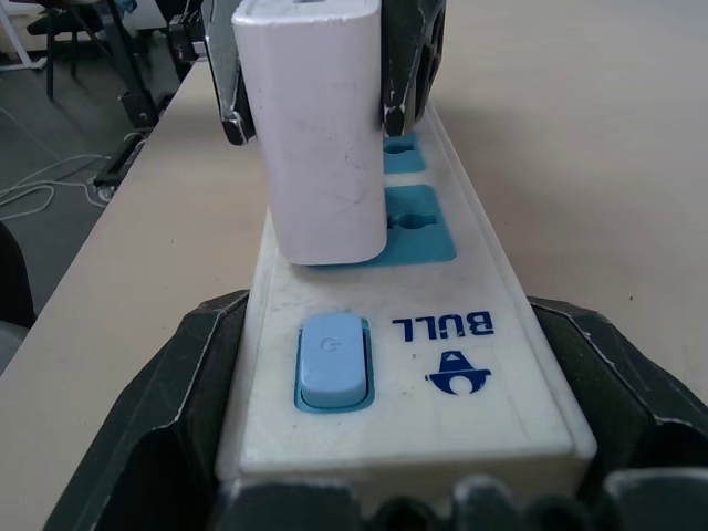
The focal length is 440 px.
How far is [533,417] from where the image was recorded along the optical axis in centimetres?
6.6

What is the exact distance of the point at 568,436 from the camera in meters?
0.064

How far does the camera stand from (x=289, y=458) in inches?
2.44

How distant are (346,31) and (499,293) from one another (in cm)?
5.3

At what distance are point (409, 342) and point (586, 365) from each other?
2.9cm

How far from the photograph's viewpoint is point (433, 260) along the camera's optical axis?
0.092 metres

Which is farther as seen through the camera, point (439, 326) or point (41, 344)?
point (41, 344)

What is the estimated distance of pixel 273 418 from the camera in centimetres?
6.6

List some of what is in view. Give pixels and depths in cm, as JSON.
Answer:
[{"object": "pale blue rocker switch", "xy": [333, 358], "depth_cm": 7.0}, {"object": "power strip", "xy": [389, 333], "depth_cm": 7.8}]

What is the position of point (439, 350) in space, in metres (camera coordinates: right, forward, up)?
(0.016, 0.074, -0.015)

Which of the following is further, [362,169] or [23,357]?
[23,357]

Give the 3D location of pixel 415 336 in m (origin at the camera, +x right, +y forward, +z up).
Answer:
(0.012, 0.077, -0.013)

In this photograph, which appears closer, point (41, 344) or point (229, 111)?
point (229, 111)

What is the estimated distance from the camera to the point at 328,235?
0.277 feet

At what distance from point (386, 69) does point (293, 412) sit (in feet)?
0.188

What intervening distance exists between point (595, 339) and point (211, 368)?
0.062 metres

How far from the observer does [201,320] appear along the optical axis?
79 millimetres

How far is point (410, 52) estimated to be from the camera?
0.245 ft
